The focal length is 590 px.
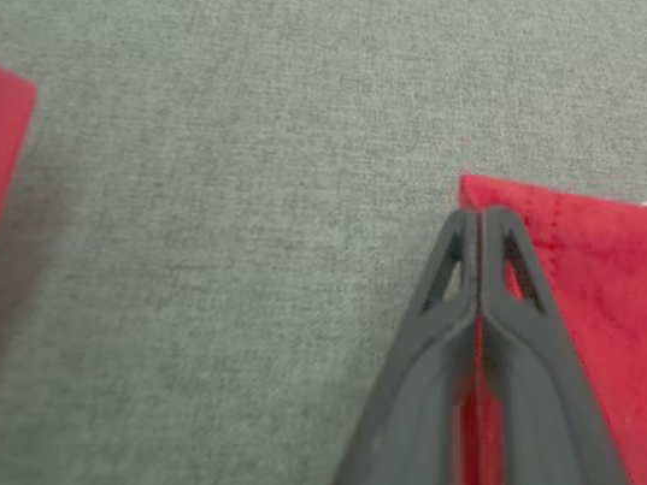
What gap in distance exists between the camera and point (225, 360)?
104 millimetres

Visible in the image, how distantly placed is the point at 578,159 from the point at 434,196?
0.038 metres

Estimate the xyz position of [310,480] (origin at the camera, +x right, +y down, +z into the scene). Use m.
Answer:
(-0.001, 0.035, 0.095)

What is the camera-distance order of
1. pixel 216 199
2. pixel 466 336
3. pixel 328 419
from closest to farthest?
1. pixel 466 336
2. pixel 328 419
3. pixel 216 199

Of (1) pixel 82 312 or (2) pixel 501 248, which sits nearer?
(2) pixel 501 248

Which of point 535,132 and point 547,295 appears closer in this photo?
point 547,295

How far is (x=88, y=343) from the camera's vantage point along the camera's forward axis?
0.347ft

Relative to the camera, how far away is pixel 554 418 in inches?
2.45

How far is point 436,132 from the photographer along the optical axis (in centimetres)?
13.1

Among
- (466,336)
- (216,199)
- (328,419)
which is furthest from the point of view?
(216,199)

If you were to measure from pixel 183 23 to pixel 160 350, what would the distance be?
83mm

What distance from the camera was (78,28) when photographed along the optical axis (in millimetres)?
147

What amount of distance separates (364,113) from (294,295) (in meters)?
0.047

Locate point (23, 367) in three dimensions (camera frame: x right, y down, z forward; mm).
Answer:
(-44, 19, 104)

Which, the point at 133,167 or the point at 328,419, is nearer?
the point at 328,419

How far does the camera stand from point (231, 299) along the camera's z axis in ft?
0.360

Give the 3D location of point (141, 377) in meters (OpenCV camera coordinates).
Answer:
(-0.027, 0.020, 0.103)

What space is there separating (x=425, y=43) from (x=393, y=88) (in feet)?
0.067

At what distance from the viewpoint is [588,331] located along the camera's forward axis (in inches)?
4.02

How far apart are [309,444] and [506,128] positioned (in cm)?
8.1

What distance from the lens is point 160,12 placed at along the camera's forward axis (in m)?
0.150

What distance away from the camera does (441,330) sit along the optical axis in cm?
7.6
